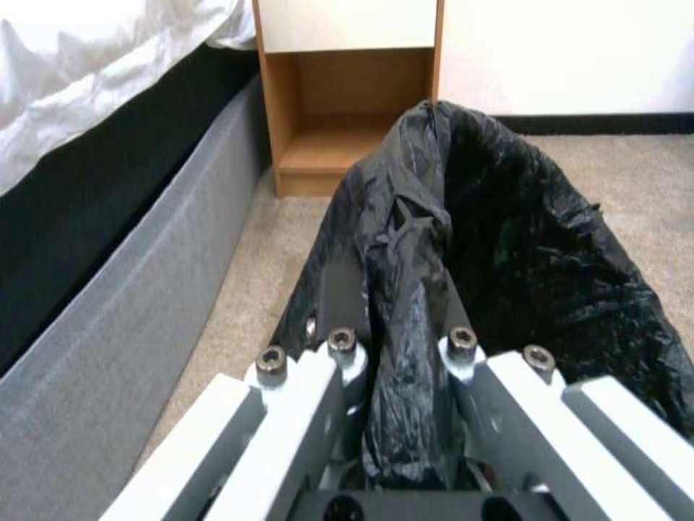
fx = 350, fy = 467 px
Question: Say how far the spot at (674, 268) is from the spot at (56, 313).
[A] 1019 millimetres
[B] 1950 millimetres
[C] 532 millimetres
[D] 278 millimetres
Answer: A

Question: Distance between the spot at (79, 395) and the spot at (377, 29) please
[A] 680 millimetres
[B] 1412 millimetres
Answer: A

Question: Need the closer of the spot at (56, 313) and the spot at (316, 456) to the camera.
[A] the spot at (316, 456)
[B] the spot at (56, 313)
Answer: A

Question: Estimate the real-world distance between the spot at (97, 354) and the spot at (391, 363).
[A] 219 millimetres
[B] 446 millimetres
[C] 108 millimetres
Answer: B

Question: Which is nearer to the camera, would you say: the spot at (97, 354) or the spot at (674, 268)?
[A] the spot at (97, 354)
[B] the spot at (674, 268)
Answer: A

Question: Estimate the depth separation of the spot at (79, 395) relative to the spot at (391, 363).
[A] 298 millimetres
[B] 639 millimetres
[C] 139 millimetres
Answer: A

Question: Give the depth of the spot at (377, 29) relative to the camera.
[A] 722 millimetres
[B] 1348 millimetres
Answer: A

